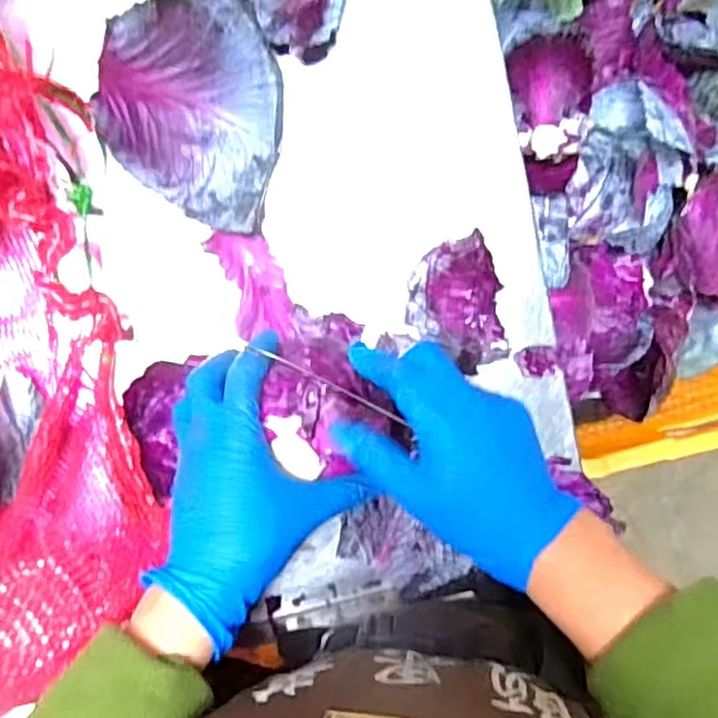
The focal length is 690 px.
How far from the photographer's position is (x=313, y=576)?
531mm

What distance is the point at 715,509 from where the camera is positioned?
145.1cm

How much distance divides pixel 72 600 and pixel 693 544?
1.401 metres

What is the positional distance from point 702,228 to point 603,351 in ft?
0.617

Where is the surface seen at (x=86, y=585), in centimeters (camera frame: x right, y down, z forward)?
(-16.2, 13.5, 40.6)

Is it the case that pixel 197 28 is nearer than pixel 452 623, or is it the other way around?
pixel 452 623

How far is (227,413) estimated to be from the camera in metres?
0.406

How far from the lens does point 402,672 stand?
0.323m

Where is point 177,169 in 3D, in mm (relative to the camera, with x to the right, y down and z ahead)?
(-130, -136, 494)

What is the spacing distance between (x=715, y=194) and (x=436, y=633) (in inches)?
27.54

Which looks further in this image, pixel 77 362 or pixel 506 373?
pixel 506 373

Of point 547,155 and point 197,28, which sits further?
point 547,155

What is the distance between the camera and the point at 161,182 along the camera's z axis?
487 millimetres

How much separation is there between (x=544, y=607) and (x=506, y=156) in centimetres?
32.9

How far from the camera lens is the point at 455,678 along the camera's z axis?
0.323 m

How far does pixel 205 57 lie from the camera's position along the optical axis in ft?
1.597

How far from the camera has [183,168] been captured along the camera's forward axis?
49.5cm

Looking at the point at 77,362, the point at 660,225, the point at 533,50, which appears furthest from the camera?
the point at 660,225

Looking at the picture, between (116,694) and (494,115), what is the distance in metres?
0.452

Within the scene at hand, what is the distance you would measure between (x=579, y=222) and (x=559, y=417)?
274 mm

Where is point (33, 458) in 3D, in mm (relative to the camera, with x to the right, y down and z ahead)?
(-212, 65, 443)

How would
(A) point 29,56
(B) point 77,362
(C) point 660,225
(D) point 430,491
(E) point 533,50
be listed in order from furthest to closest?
(C) point 660,225, (E) point 533,50, (A) point 29,56, (B) point 77,362, (D) point 430,491

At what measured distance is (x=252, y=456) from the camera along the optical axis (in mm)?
397
